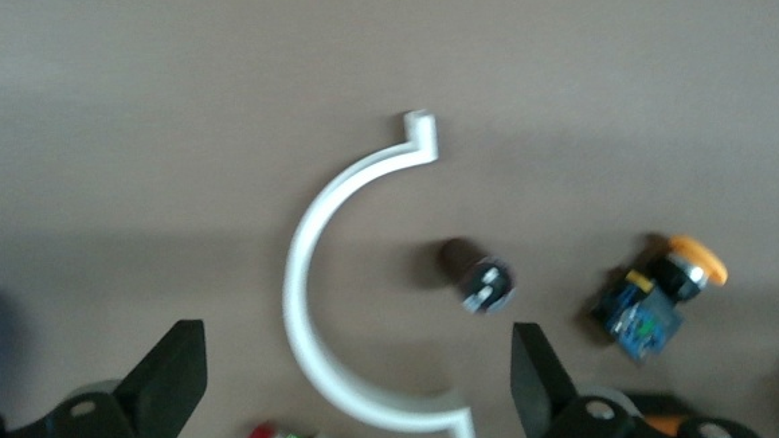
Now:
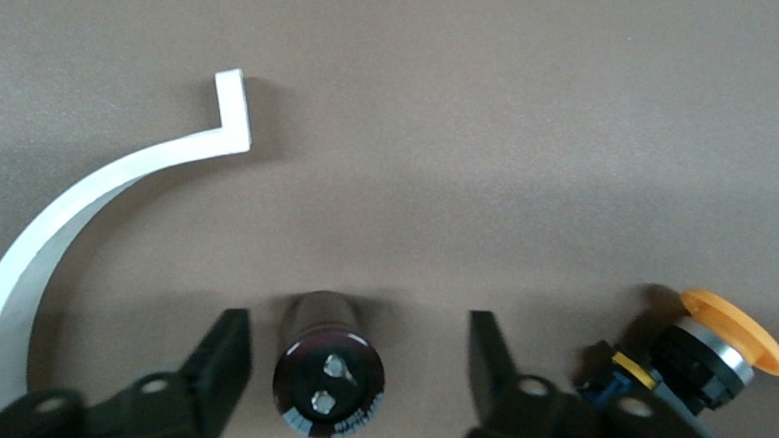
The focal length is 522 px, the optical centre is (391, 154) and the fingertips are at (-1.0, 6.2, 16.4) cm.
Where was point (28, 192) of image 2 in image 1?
[306, 185]
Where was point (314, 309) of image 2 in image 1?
[467, 246]
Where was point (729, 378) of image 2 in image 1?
[693, 286]
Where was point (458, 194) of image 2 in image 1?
[539, 179]
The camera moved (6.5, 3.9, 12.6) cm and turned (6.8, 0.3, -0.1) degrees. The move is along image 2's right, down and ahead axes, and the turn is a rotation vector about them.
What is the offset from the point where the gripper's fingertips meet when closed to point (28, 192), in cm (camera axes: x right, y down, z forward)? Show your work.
In image 1: (306, 185)
Lens distortion: small
Corrected for the turn = (306, 185) rotated by (-6.8, -0.3, 0.1) degrees = (302, 248)
Parallax in x = 302 − 28 = 274 px
Pixels from centre = 302 − 391 = -89 px
Depth = (focal length × move right − pixels from centre × move ahead) / parallax = (522 × 6.5 − (-89) × 12.6) / 274 = (3393 − (-1121.4)) / 274 = 4514.4 / 274 = 16.5 cm
Right of the camera = (x − centre x) × depth / focal length = (28 − 391) × 16.5 / 522 = -11.5 cm
Down from the camera = (y − centre y) × depth / focal length = (192 − 154) × 16.5 / 522 = 1.2 cm
Offset = (right, down, depth) − fingertips = (-11.5, 1.2, 16.5) − (-1.0, 6.2, 16.4) = (-10.5, -5.0, 0.1) cm
Between the fingers? no
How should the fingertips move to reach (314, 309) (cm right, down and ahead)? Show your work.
In image 1: (467, 246)
Lens distortion: small
Corrected for the turn = (467, 246) rotated by (-6.8, -0.3, 0.1) degrees = (466, 312)
Parallax in x = 466 − 314 = 152 px
Pixels from centre = 466 − 391 = 75 px
Depth = (focal length × move right − pixels from centre × move ahead) / parallax = (522 × 6.5 − 75 × 12.6) / 152 = (3393 − 945) / 152 = 2448 / 152 = 16.1 cm
Right of the camera = (x − centre x) × depth / focal length = (314 − 391) × 16.1 / 522 = -2.4 cm
Down from the camera = (y − centre y) × depth / focal length = (309 − 154) × 16.1 / 522 = 4.8 cm
Offset = (right, down, depth) − fingertips = (-2.4, 4.8, 16.1) − (-1.0, 6.2, 16.4) = (-1.4, -1.4, -0.3) cm
Between the fingers? maybe
